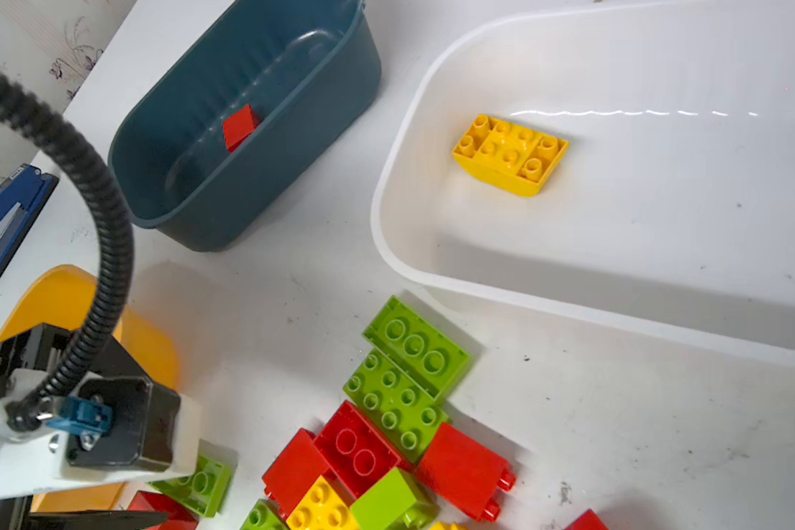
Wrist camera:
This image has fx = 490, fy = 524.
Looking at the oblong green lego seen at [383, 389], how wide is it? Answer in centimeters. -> That'd be about 3.4cm.
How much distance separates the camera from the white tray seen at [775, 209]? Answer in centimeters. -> Looks like 23.6cm.
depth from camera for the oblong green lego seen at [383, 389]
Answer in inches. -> Looks like 11.3in.
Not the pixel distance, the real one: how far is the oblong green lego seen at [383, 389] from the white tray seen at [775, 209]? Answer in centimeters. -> About 21.4cm, straight-line.
